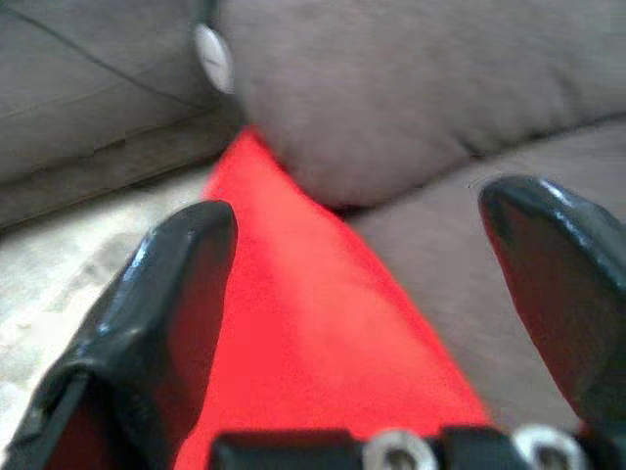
> Tell me how far into the scene pixel (553,135) sits, measured from the camera. [centimetres] Number only.
37.3
> Compare pixel (119,85) with pixel (308,179): which one is closer to the camera?
pixel (308,179)
> In the actual world, pixel (553,135) is how far from pixel (322,348)? [centimetres] Number only.
30.3
> Is it pixel (604,281) or pixel (257,62) that's closer to the camera?
pixel (604,281)
> How far is pixel (315,122) from where the picture was taken? [centimetres] Number only.
31.9
> If you measured straight from pixel (604,281) to pixel (257,62) with a ruler, what would you get? [centimetres] Number only.
34.4
> What is the distance between the camera and pixel (322,348)? [centimetres] Number only.
24.8
